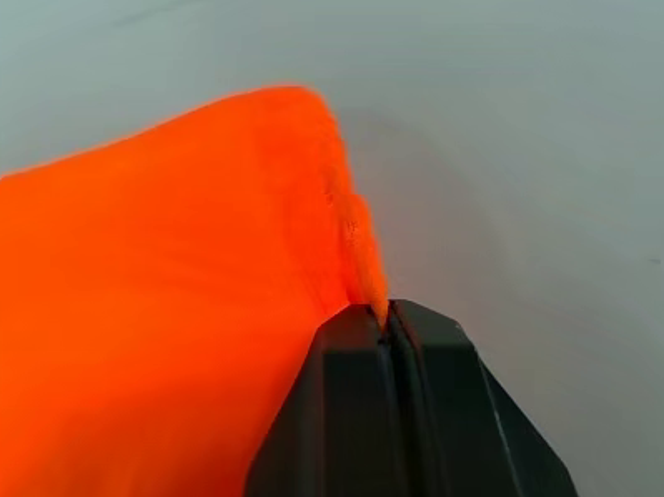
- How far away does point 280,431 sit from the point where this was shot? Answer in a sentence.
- The camera is 68 millimetres from point 280,431.
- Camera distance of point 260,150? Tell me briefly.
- 122 millimetres or so.
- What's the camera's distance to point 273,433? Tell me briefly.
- Around 69 millimetres.
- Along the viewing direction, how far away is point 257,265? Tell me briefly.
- 112 millimetres from the camera.
